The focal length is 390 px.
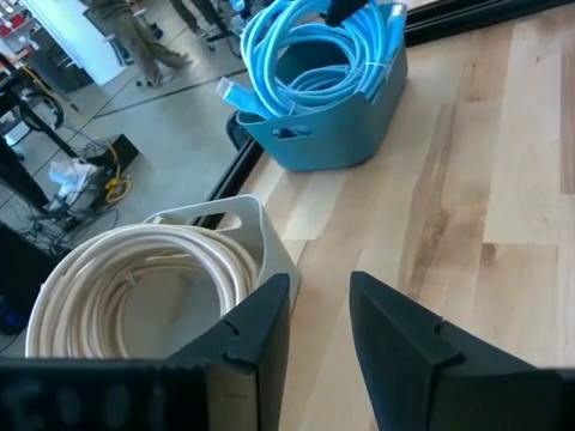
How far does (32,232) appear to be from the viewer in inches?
116.80

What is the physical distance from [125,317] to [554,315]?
29.7 centimetres

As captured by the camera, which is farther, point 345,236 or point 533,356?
point 345,236

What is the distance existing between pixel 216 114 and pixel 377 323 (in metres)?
3.324

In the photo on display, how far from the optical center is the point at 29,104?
279.2 centimetres

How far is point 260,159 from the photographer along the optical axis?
0.497m

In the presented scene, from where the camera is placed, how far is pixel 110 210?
2922 mm

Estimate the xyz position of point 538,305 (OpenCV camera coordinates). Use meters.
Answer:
(0.147, 0.053, 0.226)

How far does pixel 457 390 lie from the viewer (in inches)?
2.04

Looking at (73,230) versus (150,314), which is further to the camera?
(73,230)

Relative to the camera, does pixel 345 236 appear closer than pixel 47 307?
No

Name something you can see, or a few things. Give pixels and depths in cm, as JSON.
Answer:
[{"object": "beige coil", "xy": [132, 283], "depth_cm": 31.1}]

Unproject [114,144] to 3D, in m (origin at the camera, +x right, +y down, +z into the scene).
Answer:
(-1.482, -0.610, 3.292)

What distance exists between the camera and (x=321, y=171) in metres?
0.419

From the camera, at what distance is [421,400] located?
0.062 meters

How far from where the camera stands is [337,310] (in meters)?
0.289

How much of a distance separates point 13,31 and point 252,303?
20.382 feet

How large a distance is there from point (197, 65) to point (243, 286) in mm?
4701
